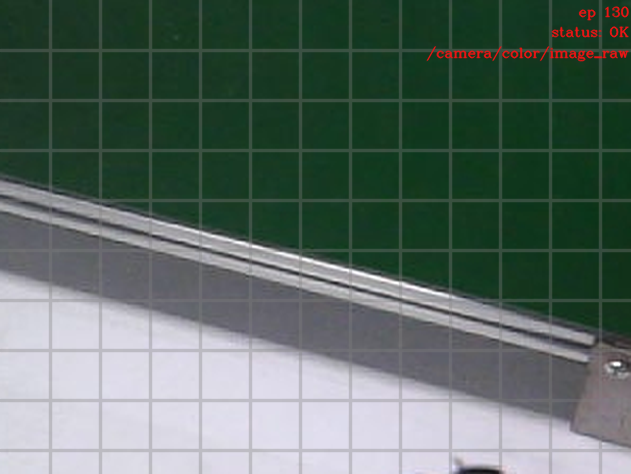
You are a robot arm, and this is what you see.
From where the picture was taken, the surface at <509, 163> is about 31.5 cm away.
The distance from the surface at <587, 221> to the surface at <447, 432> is 9.1 cm.
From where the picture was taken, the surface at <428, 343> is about 36.4 cm away.
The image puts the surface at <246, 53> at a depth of 34.6 cm.
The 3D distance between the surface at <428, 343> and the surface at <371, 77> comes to 9.6 cm.
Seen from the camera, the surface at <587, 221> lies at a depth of 30.3 cm.
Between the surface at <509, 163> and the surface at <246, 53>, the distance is 9.4 cm.
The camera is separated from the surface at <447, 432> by 34.6 cm.
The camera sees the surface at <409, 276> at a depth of 29.9 cm.
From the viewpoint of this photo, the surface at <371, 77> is 33.7 cm away.
